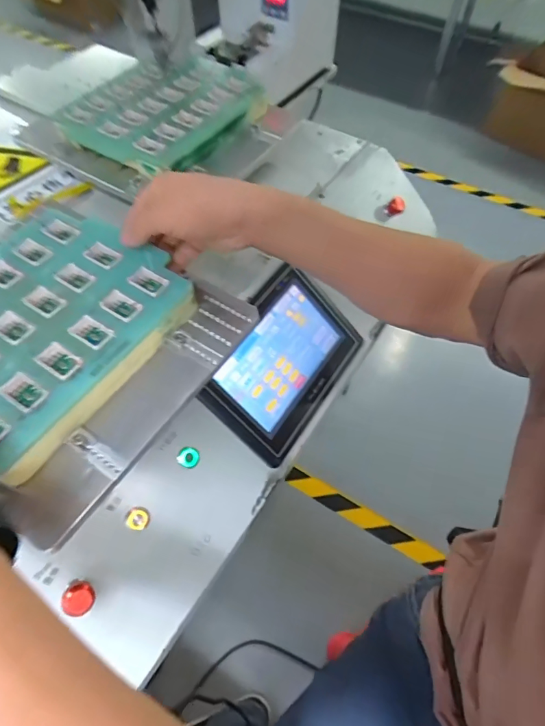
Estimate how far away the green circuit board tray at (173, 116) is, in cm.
51.0
